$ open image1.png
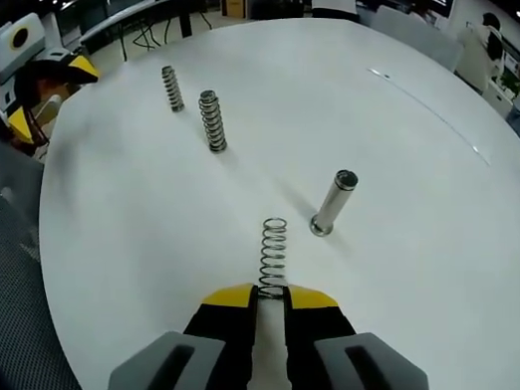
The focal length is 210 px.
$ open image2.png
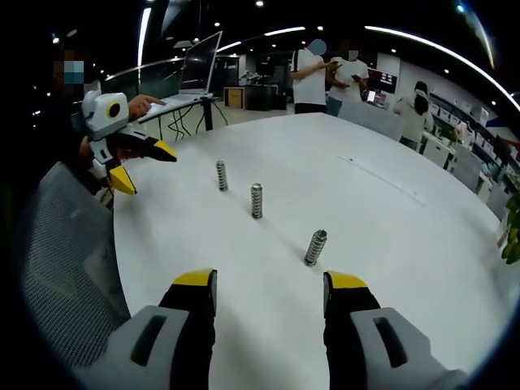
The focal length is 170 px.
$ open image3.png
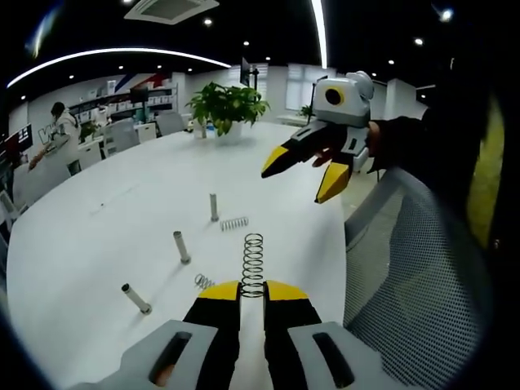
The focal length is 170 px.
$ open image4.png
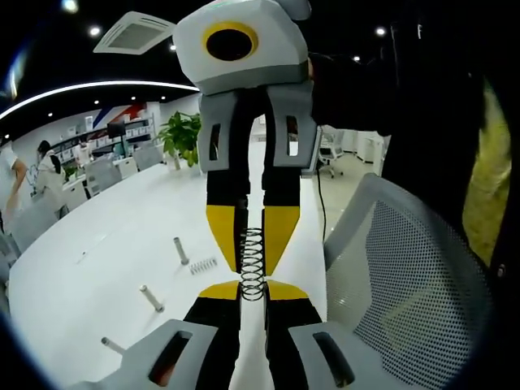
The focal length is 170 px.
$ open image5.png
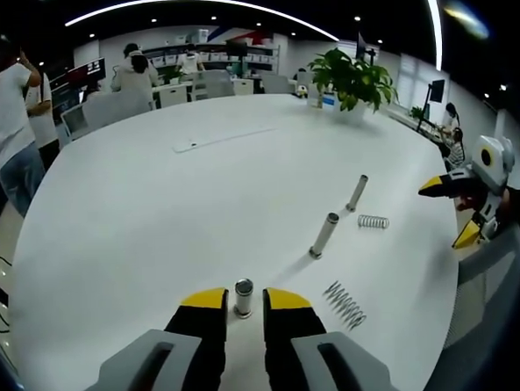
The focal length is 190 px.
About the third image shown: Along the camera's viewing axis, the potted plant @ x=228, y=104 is 0.701 m out.
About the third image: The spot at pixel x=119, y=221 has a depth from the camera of 0.287 m.
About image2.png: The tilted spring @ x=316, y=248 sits 0.178 m from the camera.
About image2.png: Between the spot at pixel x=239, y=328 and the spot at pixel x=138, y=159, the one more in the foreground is the spot at pixel x=239, y=328.
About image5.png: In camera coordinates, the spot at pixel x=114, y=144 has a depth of 0.427 m.
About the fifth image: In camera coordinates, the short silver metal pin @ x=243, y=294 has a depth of 0.103 m.
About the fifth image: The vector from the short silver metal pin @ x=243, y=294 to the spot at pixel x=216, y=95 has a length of 2.549 m.
